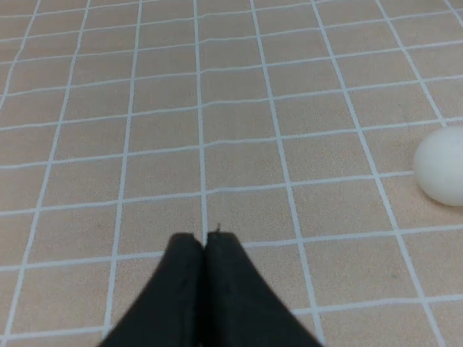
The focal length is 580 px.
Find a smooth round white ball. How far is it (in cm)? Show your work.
Pixel: (458, 158)
Opposite edges: (457, 126), (457, 206)
Size in pixels = 206 - 126 = 80 px
Real size: about 3.8 cm
Distance = focal length * real size / size in pixels = 580 * 3.8 / 80 = 27.6 cm
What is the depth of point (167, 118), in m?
0.372
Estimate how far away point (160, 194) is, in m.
0.323
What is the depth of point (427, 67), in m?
0.378
